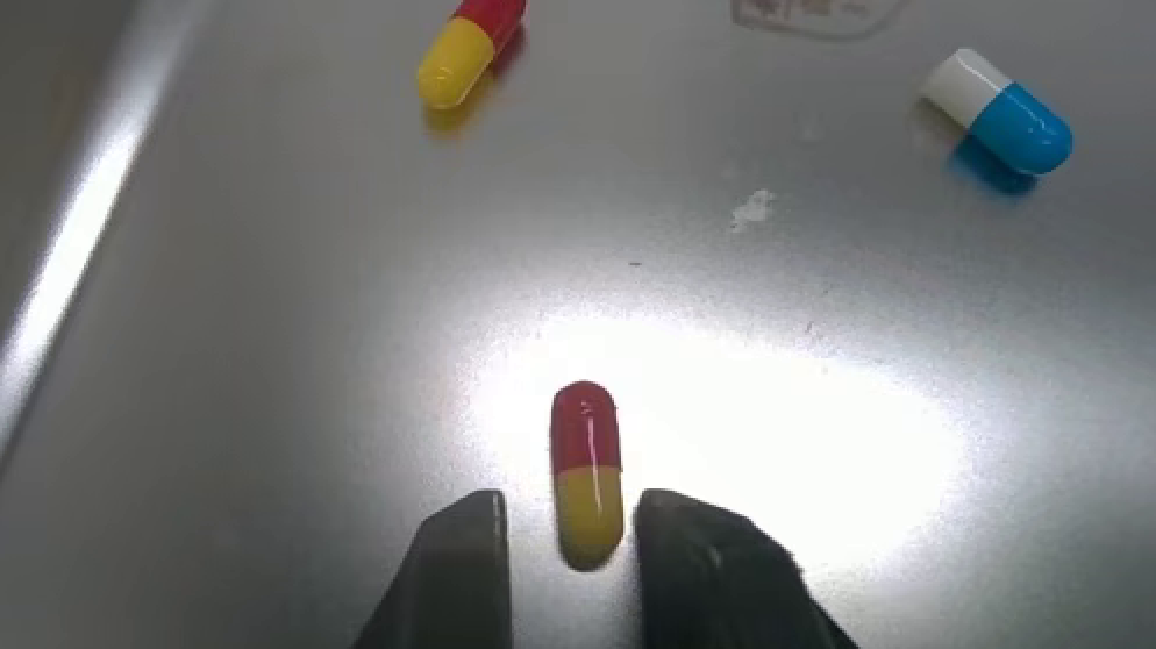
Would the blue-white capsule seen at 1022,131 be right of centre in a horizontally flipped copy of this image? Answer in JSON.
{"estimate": "no"}
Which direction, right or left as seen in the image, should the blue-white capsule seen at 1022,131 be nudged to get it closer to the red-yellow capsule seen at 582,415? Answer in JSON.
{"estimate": "left"}
